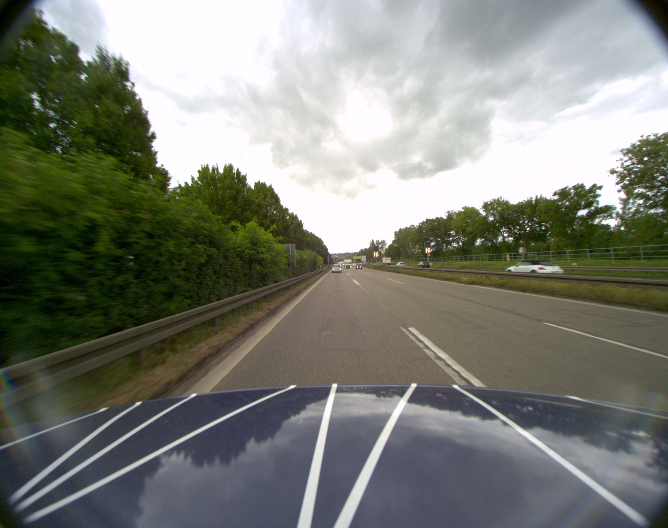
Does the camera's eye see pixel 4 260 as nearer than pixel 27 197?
Yes

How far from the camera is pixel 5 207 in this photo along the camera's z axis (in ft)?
7.12

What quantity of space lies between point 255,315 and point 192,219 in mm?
3314

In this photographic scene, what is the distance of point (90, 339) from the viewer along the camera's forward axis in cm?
356

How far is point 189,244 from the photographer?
5.52 meters

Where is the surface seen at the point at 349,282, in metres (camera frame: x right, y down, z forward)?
(1.21, 1.37, 19.84)

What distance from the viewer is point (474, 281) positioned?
15.2 meters

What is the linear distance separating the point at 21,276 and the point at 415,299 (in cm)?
1051

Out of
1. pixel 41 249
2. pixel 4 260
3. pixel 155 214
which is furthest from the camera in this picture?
pixel 155 214

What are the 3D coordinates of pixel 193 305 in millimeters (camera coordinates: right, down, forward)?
(-3356, 929, 5552)

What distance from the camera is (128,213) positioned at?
3848 mm

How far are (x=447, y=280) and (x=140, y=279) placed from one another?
1909cm

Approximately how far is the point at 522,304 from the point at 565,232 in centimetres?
3035

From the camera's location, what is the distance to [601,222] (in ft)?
89.5

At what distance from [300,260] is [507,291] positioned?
1446 cm

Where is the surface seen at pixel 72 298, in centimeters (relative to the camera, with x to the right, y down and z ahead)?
(-339, 40, 303)

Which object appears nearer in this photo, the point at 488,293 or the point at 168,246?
the point at 168,246

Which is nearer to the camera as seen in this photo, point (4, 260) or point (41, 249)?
point (4, 260)

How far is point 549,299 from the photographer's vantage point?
9.17 m

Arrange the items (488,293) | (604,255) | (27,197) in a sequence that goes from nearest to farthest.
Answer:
(27,197) < (488,293) < (604,255)

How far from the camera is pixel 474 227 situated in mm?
44304

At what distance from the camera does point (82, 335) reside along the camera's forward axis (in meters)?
3.07

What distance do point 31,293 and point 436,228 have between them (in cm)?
7277
